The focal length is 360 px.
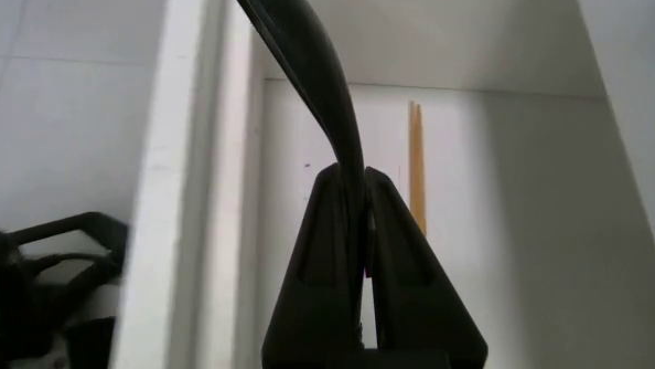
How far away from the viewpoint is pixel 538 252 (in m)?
0.312

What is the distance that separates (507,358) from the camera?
280 mm

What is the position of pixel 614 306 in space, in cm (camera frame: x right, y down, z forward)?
(24.4, 10.4, 30.0)

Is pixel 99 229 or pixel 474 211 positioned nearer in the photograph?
pixel 474 211

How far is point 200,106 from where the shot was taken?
16.9cm

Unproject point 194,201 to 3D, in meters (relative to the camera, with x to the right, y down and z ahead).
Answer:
(-0.059, 0.008, 0.159)

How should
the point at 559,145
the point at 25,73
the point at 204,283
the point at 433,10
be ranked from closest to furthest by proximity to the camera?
1. the point at 204,283
2. the point at 433,10
3. the point at 559,145
4. the point at 25,73

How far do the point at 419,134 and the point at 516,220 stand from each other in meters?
0.117

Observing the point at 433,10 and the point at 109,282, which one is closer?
the point at 433,10

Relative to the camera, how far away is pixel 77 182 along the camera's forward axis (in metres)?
0.692

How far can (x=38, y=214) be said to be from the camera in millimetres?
671

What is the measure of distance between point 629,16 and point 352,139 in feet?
0.554

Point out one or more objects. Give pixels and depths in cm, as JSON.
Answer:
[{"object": "spoon", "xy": [308, 66], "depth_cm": 7.9}, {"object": "drawer floor", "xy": [517, 265], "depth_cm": 30.7}]

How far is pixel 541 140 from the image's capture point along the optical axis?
34.7 cm

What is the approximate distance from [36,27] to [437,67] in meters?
0.923

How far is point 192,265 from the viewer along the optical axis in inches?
6.10

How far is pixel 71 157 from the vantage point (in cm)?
70.8

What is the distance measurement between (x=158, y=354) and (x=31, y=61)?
93.5 centimetres
